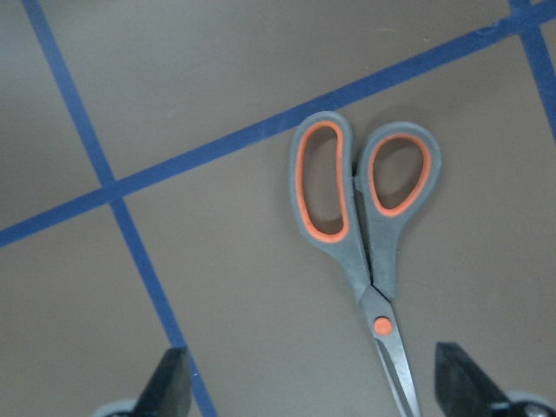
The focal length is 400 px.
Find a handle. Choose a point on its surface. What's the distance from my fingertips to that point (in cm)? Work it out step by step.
Where the fingertips would meet: at (309, 355), depth ≈ 16.0 cm
Handle: at (342, 245), depth ≈ 21.7 cm
Ahead = object depth - fingertip depth = 21.7 - 16.0 = 5.7 cm
Right of the fingertips ≈ 2.2 cm
Down from the fingertips ≈ -3.9 cm
Straight-line distance = √(ahead² + right² + down²) = √(5.7² + 2.2² + (-3.9)²) = 7.2 cm
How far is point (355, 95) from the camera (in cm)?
21.2
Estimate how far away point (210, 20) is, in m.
0.216
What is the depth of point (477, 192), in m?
0.211
